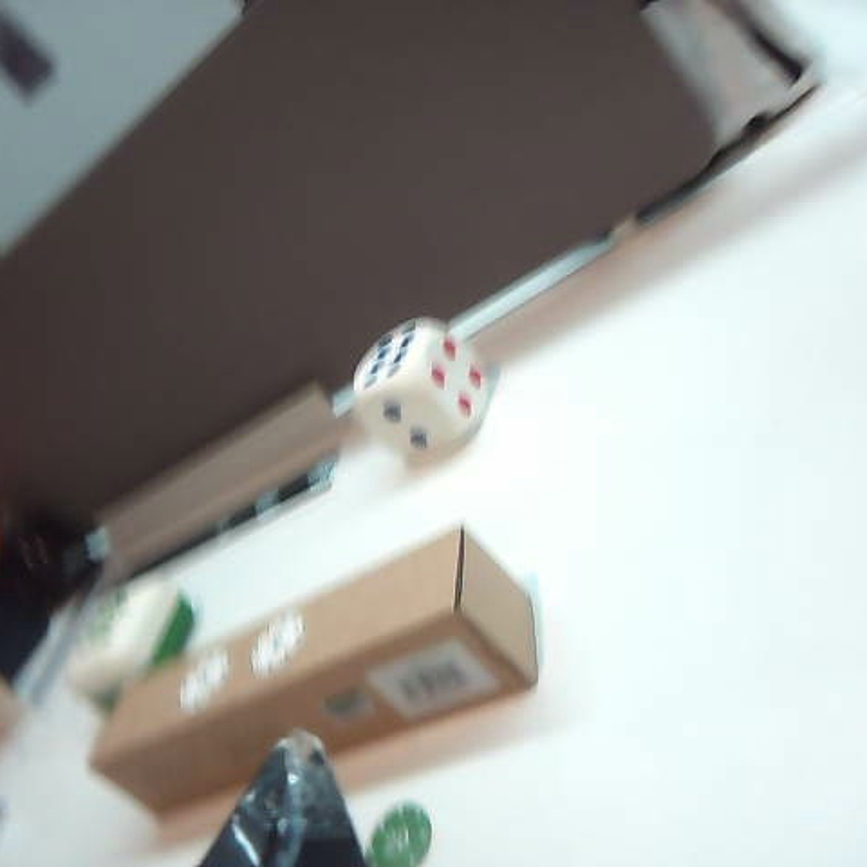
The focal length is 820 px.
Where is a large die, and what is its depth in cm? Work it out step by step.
Location: (423, 387)
Endpoints: (382, 443), (462, 338)
Apparent size = √((462 − 382)² + (443 − 338)²) = 132 px
Actual size ≈ 10.7 cm
Depth = focal length × actual size / apparent size = 820 × 10.7 / 132 = 66.5 cm
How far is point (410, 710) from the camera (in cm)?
44.3
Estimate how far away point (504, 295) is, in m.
0.807
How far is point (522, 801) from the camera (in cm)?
37.4
